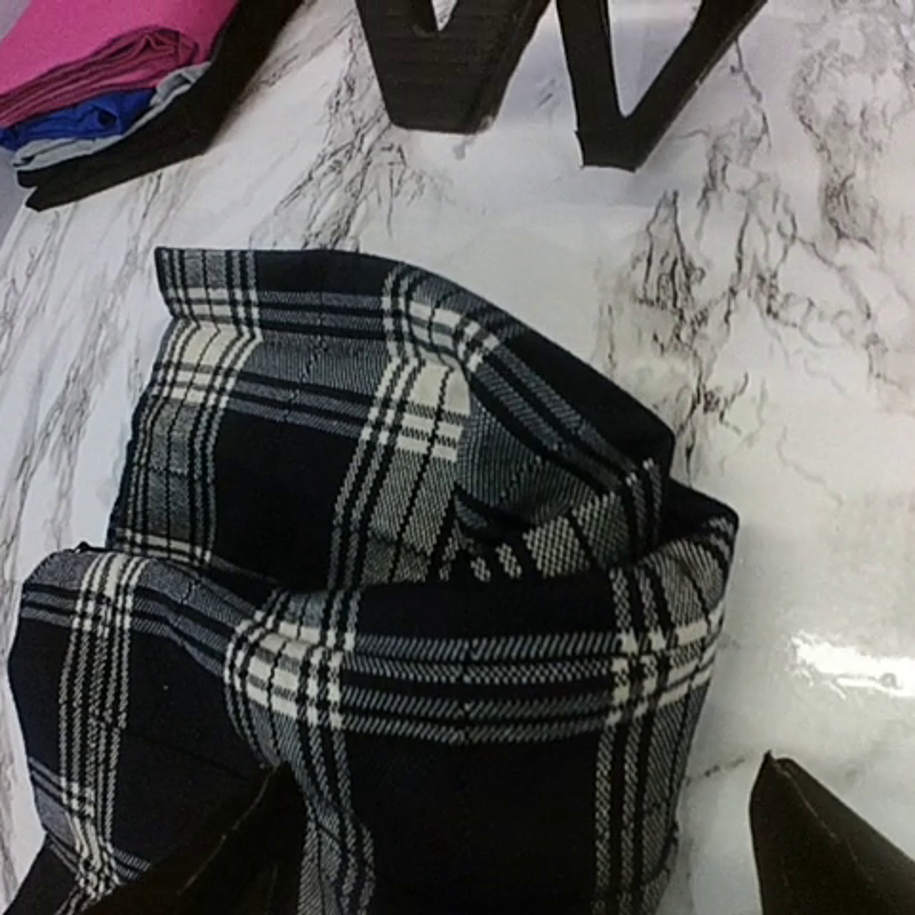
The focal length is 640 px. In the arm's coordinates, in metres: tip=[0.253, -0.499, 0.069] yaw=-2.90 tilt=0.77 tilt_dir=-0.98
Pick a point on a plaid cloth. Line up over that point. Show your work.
Plaid cloth: pixel (456, 713)
Where the gripper would land: (534, 800)
Offset right in the image ≈ -0.011 m
Offset up in the image ≈ 0.015 m
Image right, in the arm's axes = (cos(yaw), sin(yaw)) = (cos(-2.90), sin(-2.90)) = (-0.971, -0.239)
Image up, in the arm's axes = (-sin(yaw), cos(yaw)) = (0.239, -0.971)
Move = offset right × image right + offset up × image up = -0.011 × (-0.971, -0.239) + 0.015 × (0.239, -0.971) = (0.014, -0.012) m
New position = tip + move = (0.253, -0.499) + (0.014, -0.012) = (0.267, -0.511) m
Distance to move = √(0.014² + (-0.012)²) = 0.018 m
Lined up before the move (within 0.02 m)? 0.018 < 0.02, so yes
